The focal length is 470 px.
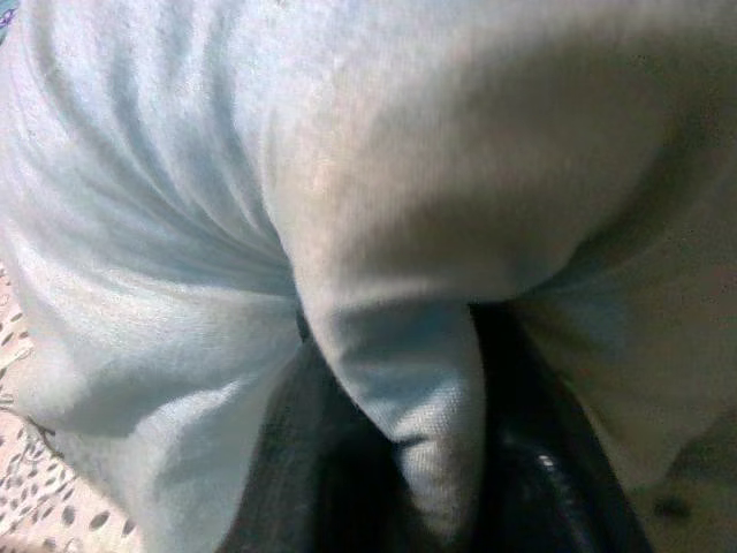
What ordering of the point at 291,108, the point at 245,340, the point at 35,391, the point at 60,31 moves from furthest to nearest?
1. the point at 35,391
2. the point at 245,340
3. the point at 60,31
4. the point at 291,108

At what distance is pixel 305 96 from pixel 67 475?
0.730 feet

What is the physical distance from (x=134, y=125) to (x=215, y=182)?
1.7 centimetres

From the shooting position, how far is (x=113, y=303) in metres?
0.105

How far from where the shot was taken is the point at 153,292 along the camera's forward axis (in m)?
0.100

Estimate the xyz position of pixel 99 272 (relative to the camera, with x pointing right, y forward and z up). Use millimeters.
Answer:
(-61, 105, 1)

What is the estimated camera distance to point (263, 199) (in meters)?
0.063

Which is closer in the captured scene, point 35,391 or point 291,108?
point 291,108

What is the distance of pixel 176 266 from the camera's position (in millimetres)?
94

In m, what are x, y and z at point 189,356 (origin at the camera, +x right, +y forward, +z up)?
(-0.038, 0.099, -0.017)

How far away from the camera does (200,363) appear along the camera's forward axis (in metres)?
0.099

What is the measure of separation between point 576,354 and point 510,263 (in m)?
0.041

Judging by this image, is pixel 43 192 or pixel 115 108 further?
pixel 43 192

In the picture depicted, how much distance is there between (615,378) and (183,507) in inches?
4.05

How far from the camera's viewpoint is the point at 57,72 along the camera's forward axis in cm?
7.8

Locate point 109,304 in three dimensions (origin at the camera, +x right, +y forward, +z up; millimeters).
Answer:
(-59, 106, -7)

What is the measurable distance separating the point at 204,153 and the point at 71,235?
5.7 cm

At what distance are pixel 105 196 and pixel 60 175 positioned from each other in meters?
0.012

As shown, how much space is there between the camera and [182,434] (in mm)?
108

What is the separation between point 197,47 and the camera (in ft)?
0.206

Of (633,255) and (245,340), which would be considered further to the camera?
(245,340)

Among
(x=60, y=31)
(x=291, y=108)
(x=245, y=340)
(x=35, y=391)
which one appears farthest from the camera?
(x=35, y=391)

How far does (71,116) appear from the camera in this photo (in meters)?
0.079
